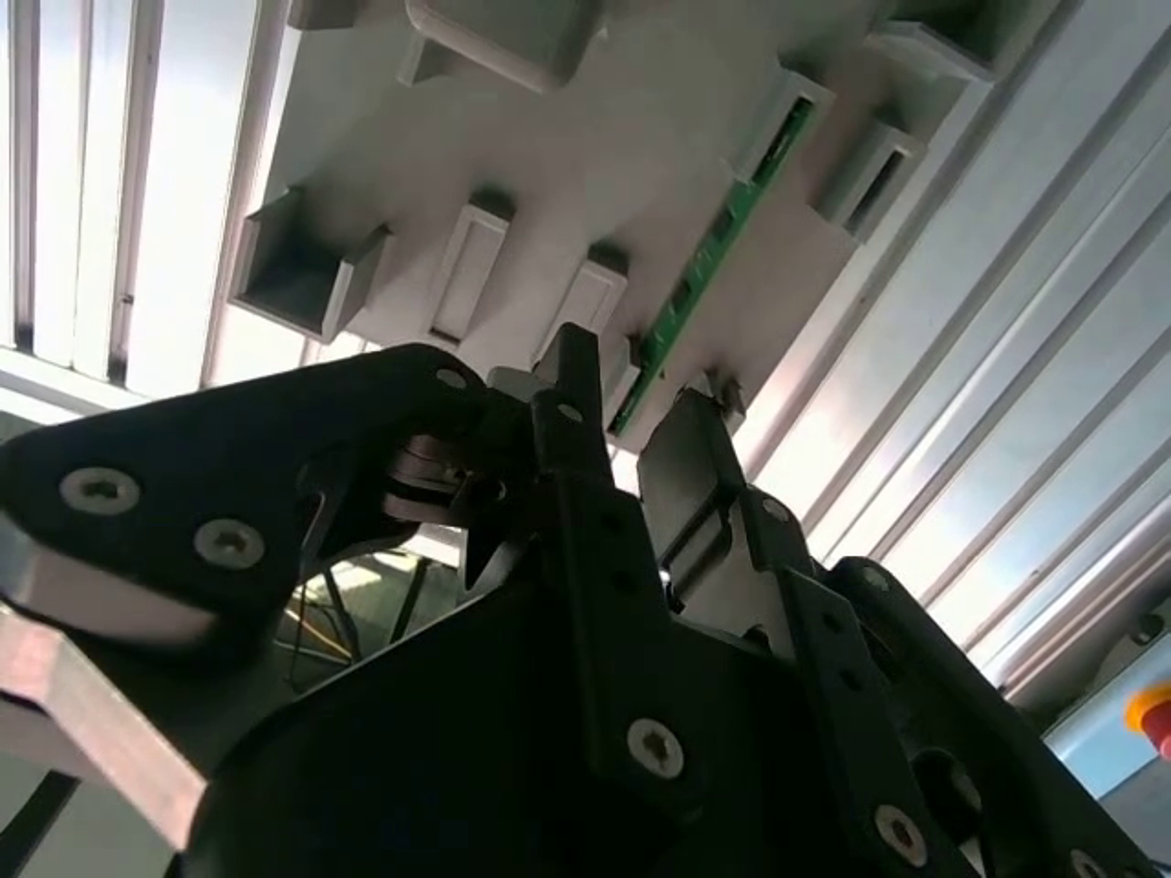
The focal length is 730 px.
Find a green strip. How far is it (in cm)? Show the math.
Position in the image: (741, 200)
Edge pixels: (623, 401), (803, 99)
Size in the image = sqrt((803 - 623)^2 + (401 - 99)^2) = 352 px
Actual size ≈ 12.1 cm
Depth = focal length * actual size / size in the image = 730 * 12.1 / 352 = 25.1 cm
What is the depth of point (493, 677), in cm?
7.4
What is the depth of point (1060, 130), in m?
0.249
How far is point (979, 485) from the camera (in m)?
0.327
